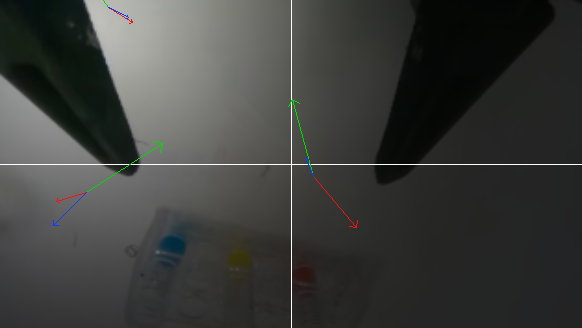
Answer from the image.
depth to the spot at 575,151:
0.374 m
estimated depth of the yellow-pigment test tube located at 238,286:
0.321 m
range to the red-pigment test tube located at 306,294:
0.345 m
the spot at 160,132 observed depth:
0.319 m
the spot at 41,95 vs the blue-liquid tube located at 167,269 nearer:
the spot at 41,95
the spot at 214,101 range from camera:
0.311 m
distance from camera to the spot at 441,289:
0.443 m
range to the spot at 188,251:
0.350 m
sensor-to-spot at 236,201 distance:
0.357 m
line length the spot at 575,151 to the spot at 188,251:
0.456 m
